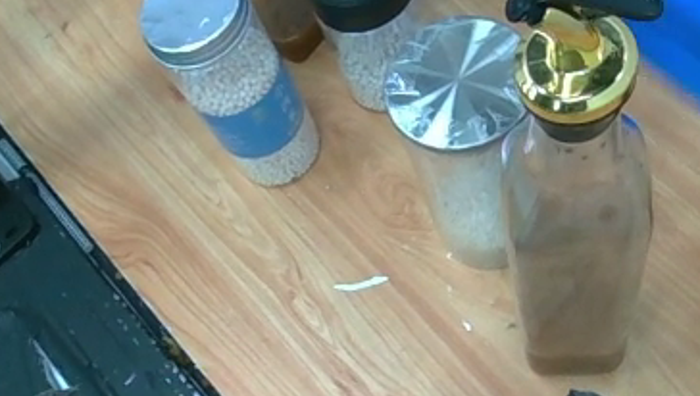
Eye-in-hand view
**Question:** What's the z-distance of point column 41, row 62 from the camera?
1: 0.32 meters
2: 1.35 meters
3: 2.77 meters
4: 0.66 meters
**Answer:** 4

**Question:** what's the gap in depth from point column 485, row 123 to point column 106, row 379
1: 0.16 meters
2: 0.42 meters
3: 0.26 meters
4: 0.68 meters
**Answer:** 1

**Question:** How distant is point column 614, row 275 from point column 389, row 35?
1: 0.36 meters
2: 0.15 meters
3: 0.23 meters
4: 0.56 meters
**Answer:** 3

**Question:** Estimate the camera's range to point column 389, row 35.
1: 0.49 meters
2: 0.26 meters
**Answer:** 1

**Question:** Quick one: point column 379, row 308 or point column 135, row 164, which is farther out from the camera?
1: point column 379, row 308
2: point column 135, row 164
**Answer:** 2

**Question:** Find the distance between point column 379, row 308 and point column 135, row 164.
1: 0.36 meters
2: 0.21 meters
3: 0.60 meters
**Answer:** 2

